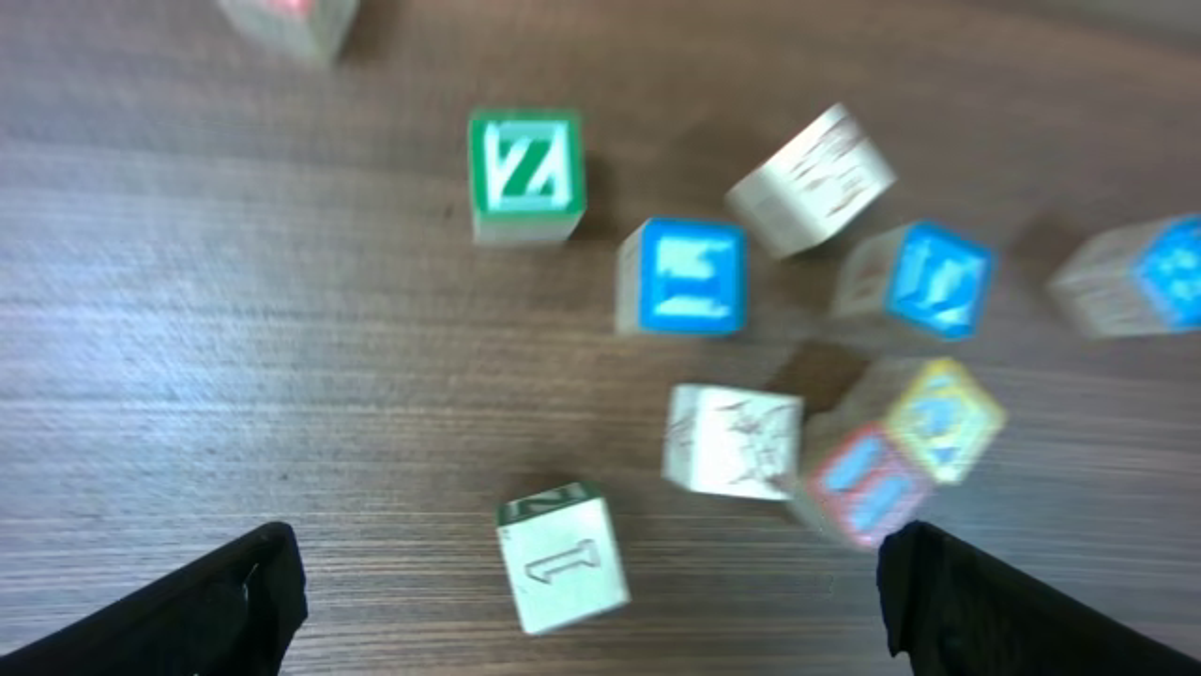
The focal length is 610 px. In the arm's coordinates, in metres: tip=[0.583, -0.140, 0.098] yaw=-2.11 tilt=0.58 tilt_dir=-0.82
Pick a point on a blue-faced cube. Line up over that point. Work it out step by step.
Blue-faced cube: pixel (682, 256)
Where the gripper would land: (543, 474)
Offset right in the image ≈ 0.035 m
Offset up in the image ≈ 0.065 m
Image right, in the arm's axes = (cos(yaw), sin(yaw)) = (cos(-2.11), sin(-2.11)) = (-0.513, -0.858)
Image up, in the arm's axes = (-sin(yaw), cos(yaw)) = (0.858, -0.513)
Move = offset right × image right + offset up × image up = 0.035 × (-0.513, -0.858) + 0.065 × (0.858, -0.513) = (0.038, -0.063) m
Goal = tip + move = (0.583, -0.140) + (0.038, -0.063) = (0.621, -0.203) m
Length of the move = √(0.038² + (-0.063)²) = 0.074 m
Lined up before the move (within 0.02 m)? 0.074 ≥ 0.02, so no
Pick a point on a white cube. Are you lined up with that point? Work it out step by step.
White cube: pixel (732, 447)
Where the gripper would land: (543, 474)
Offset right in the image ≈ 0.052 m
Offset up in the image ≈ 0.011 m
Image right, in the arm's axes = (cos(yaw), sin(yaw)) = (cos(-2.11), sin(-2.11)) = (-0.513, -0.858)
Image up, in the arm's axes = (-sin(yaw), cos(yaw)) = (0.858, -0.513)
Move = offset right × image right + offset up × image up = 0.052 × (-0.513, -0.858) + 0.011 × (0.858, -0.513) = (-0.017, -0.050) m
Goal = tip + move = (0.583, -0.140) + (-0.017, -0.050) = (0.566, -0.190) m
Length of the move = √((-0.017)² + (-0.050)²) = 0.053 m
Lined up (within 0.02 m)? 0.053 ≥ 0.02, so no
